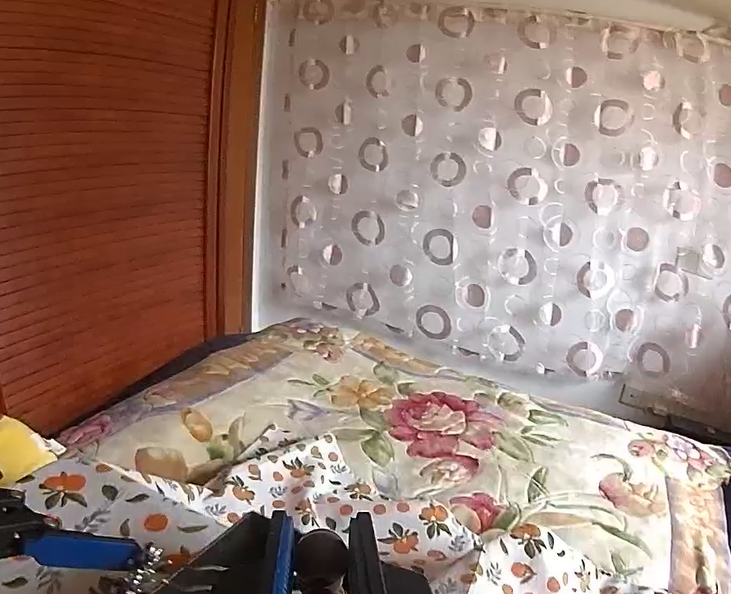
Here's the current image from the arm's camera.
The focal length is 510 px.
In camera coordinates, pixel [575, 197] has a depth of 181 cm.
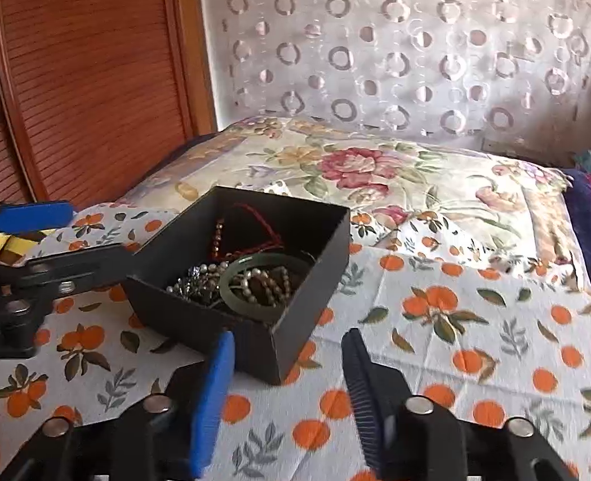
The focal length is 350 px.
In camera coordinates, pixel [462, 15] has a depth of 139 cm.
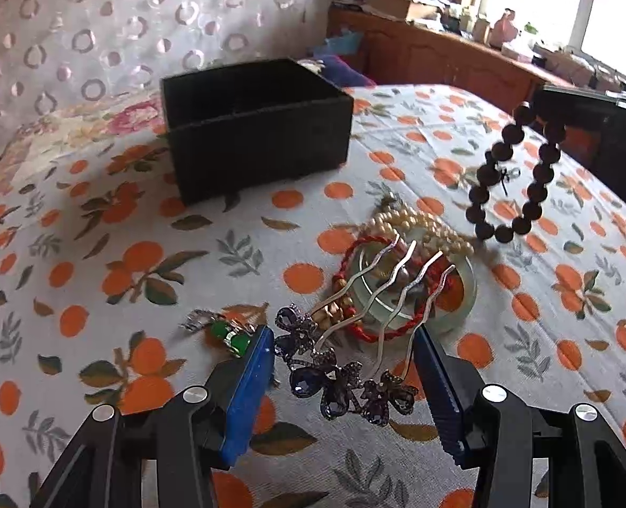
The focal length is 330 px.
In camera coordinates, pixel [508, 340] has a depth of 15 cm.
